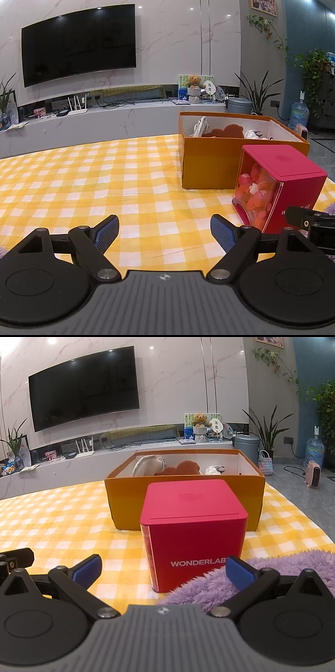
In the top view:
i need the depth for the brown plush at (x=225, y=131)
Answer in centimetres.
47.9
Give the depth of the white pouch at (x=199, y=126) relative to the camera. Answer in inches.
15.7
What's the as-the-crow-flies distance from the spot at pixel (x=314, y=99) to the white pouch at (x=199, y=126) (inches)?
101.2
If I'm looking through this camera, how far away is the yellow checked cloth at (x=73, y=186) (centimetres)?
39.6
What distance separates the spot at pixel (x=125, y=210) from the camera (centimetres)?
32.8
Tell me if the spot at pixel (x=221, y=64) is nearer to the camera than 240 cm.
yep
